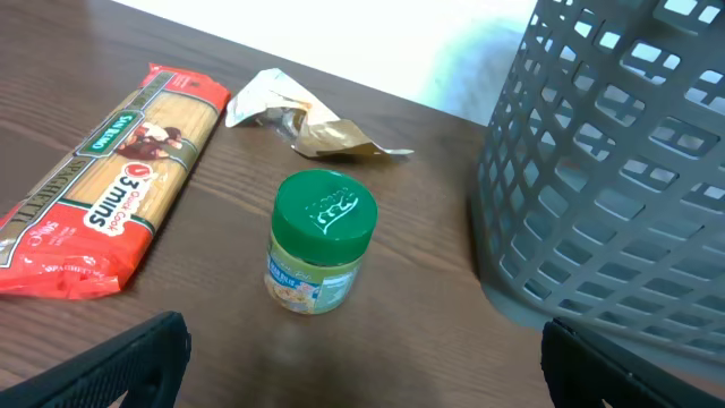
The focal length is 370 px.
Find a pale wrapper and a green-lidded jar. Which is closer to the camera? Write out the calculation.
Pale wrapper: pixel (273, 98), depth ≈ 40.8 cm
Green-lidded jar: pixel (325, 207), depth ≈ 22.7 cm
Depths: 22.7 < 40.8
Closer: green-lidded jar
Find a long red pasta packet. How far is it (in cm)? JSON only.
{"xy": [79, 228], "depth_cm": 23.3}
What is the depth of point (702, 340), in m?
0.279
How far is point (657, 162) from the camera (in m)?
0.186
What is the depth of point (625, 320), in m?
0.277
